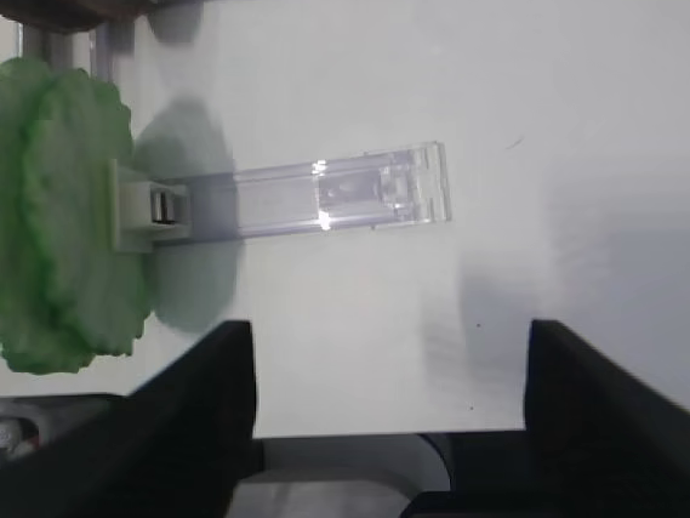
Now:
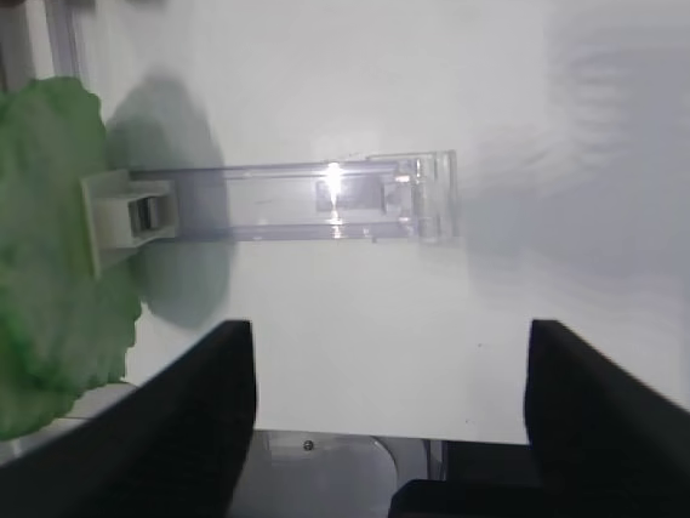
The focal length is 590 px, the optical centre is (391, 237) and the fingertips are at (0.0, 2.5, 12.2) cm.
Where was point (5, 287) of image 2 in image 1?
[39, 205]
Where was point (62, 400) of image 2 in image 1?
[71, 357]
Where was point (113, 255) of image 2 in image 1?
[131, 239]
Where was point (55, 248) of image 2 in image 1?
[83, 206]
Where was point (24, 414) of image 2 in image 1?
[36, 346]
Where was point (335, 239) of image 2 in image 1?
[336, 230]
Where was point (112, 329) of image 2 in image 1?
[123, 311]
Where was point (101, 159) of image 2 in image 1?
[127, 160]
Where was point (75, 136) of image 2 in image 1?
[109, 126]
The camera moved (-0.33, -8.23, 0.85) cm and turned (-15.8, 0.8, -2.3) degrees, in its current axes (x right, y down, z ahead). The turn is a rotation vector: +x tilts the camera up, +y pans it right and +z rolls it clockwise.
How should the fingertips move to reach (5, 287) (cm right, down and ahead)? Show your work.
Same point in image 1: (39, 205)
Lens distortion: small
Corrected for the turn = (39, 205) rotated by (15.8, -0.8, 2.3) degrees = (11, 18)
Shift in y = 18 - 287 = -269 px
Pixels from centre = 18 - 237 = -219 px
Depth = (focal length * move down - pixels from centre * move ahead) / shift = (590 * (-8.23) - (-219) * 0.85) / (-269) = (-4855.7 - (-186.15)) / (-269) = -4669.55 / (-269) = 17.4 cm
Right of the camera = (x - centre x) * depth / focal length = (5 - 391) * 17.4 / 590 = -11.4 cm
Down from the camera = (y - centre y) * depth / focal length = (287 - 237) * 17.4 / 590 = 1.5 cm
Offset = (right, down, depth) - fingertips = (-11.4, 1.5, 17.4) - (0.0, 2.5, 12.2) = (-11.4, -1.0, 5.2) cm
Between the fingers? no
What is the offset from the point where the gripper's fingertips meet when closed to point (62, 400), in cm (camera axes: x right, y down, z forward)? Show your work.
Same point in image 1: (71, 357)
Lens distortion: small
Corrected for the turn = (71, 357) rotated by (15.8, -0.8, 2.3) degrees = (64, 180)
Shift in y = 180 - 400 = -220 px
Pixels from centre = 180 - 237 = -57 px
Depth = (focal length * move down - pixels from centre * move ahead) / shift = (590 * (-8.23) - (-57) * 0.85) / (-220) = (-4855.7 - (-48.45)) / (-220) = -4807.25 / (-220) = 21.9 cm
Right of the camera = (x - centre x) * depth / focal length = (62 - 391) * 21.9 / 590 = -12.2 cm
Down from the camera = (y - centre y) * depth / focal length = (400 - 237) * 21.9 / 590 = 6.1 cm
Offset = (right, down, depth) - fingertips = (-12.2, 6.1, 21.9) - (0.0, 2.5, 12.2) = (-12.2, 3.6, 9.7) cm
Between the fingers? no
